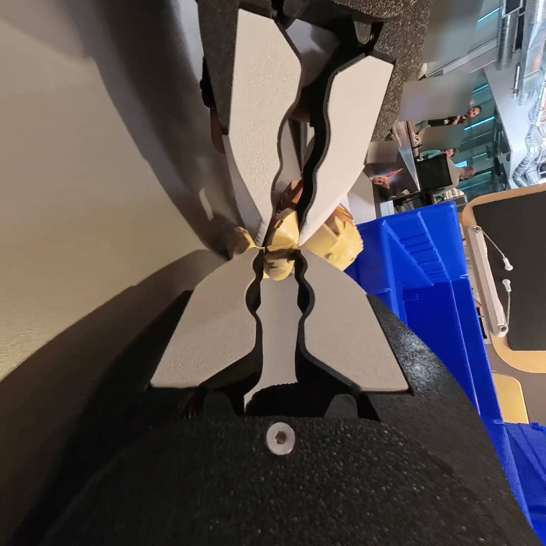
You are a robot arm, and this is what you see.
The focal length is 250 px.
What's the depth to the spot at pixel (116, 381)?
Approximately 2.6 inches.
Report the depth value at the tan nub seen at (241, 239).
Approximately 5.9 inches.
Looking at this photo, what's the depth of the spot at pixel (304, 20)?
Approximately 4.0 inches.
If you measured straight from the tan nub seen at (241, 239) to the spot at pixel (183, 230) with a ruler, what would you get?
Approximately 1.3 inches.
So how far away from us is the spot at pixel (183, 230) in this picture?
Approximately 5.7 inches.
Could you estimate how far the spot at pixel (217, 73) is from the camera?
Approximately 3.6 inches.
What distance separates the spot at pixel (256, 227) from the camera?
Approximately 5.0 inches.
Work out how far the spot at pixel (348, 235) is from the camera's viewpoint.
Approximately 6.3 inches.
